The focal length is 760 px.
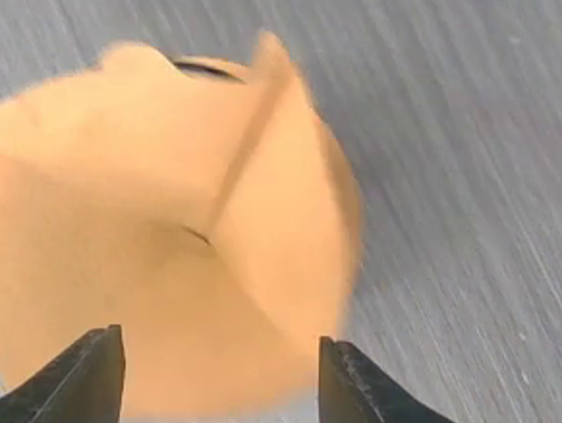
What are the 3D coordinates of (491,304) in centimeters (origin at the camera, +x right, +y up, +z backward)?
(10.9, -4.9, -40.1)

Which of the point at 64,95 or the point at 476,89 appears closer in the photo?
the point at 64,95

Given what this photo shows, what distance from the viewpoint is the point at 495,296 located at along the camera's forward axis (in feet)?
1.315

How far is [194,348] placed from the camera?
207mm

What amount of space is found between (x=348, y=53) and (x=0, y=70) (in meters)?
0.188

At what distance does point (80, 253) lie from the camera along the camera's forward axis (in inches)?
8.34

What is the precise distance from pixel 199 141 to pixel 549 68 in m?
0.265

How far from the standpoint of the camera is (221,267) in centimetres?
22.7

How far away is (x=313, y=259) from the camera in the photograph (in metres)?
0.196

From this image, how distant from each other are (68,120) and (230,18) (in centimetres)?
22.8

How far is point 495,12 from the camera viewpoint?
0.403 meters

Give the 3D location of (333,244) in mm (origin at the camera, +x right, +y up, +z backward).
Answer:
(13, -8, -191)

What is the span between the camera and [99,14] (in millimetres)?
407

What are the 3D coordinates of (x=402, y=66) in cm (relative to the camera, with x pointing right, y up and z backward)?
(6.3, 7.5, -40.4)

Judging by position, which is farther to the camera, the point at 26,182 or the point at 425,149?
the point at 425,149

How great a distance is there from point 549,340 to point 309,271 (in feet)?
0.813

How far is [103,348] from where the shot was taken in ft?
0.440

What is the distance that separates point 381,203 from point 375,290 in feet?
0.150

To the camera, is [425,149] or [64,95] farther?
[425,149]

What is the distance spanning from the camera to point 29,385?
10.9 centimetres
